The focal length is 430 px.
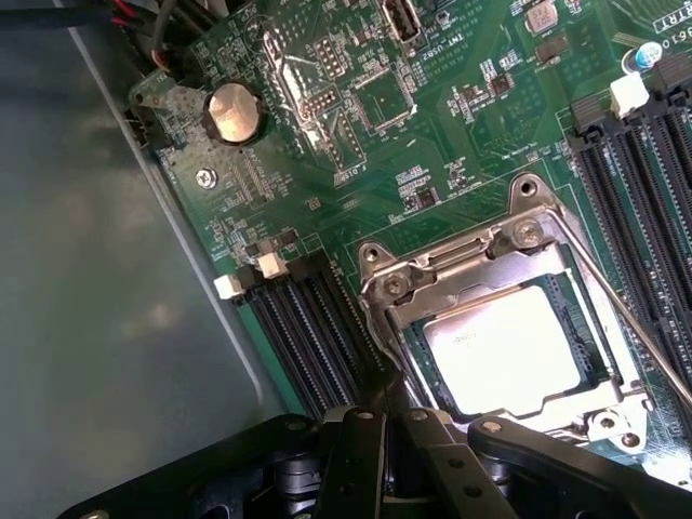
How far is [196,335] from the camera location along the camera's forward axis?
15.5 cm

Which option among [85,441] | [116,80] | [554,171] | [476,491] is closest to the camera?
[476,491]

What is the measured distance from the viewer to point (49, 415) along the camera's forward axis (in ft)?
0.332

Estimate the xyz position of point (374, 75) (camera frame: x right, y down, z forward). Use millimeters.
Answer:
(10, -62, 138)

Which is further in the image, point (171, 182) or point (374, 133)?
point (171, 182)

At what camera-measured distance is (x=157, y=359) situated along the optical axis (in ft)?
0.446

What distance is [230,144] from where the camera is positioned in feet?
0.498

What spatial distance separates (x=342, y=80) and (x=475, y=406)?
0.396ft

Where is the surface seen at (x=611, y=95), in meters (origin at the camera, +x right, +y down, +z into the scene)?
(0.069, -0.043, 0.108)

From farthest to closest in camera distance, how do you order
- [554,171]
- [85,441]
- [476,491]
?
1. [554,171]
2. [85,441]
3. [476,491]

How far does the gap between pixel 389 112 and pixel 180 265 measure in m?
0.095

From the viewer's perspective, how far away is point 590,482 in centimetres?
7.9

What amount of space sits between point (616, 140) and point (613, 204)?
0.062 ft

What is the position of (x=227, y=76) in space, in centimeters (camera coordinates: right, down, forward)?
(-4.2, -6.7, 15.1)

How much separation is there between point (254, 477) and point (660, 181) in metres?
0.134

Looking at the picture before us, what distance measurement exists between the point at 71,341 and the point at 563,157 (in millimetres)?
151

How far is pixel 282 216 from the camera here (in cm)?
15.9

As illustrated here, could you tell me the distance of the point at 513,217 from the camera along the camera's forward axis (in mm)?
134

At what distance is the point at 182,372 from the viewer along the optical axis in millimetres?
143

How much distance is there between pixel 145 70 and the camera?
0.168 meters

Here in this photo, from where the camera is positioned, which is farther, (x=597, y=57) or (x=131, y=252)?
(x=131, y=252)

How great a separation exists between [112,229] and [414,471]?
11.8 centimetres

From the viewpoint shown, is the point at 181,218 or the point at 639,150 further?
the point at 181,218
